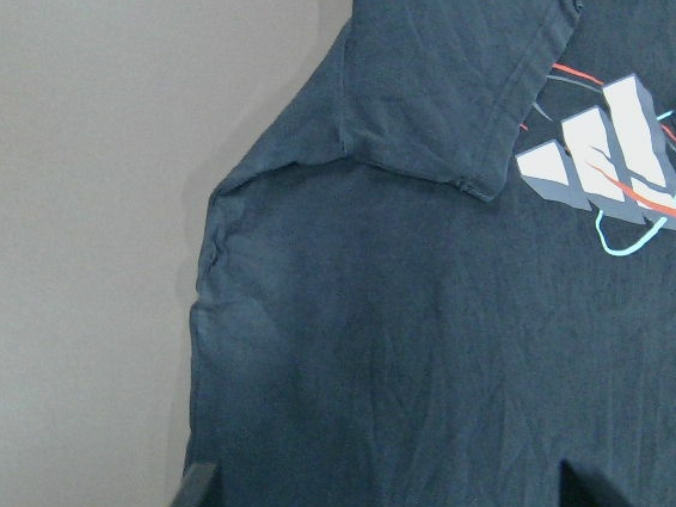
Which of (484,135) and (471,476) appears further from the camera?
(484,135)

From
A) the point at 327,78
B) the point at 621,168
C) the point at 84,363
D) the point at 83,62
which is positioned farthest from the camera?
the point at 621,168

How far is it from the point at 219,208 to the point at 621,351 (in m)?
0.28

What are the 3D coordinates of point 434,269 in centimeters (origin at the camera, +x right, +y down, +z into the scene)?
(5.9, 1.0, 34.1)

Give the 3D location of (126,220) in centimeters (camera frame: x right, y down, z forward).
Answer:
(-11.1, -1.7, 29.4)

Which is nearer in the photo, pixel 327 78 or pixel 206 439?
pixel 206 439

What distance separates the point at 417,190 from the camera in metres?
0.35

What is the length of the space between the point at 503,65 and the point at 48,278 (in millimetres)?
312

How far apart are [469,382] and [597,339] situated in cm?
10.2

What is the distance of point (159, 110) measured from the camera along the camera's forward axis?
0.31 m

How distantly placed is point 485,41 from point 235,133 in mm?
188

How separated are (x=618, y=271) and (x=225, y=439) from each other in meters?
0.28

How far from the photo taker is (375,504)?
0.983ft

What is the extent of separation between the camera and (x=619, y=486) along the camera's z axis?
0.35 m

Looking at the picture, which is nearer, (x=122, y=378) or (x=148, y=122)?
(x=122, y=378)

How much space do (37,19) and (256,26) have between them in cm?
11.8

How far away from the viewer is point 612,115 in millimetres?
415

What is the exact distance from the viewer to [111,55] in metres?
0.31

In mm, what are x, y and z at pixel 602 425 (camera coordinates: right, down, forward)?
(171, 111, 353)

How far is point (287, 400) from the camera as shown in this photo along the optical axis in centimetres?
29.7

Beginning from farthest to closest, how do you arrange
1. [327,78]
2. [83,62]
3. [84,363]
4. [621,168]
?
[621,168] → [327,78] → [83,62] → [84,363]

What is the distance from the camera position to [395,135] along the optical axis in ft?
1.13

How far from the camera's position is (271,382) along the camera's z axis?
0.30 meters
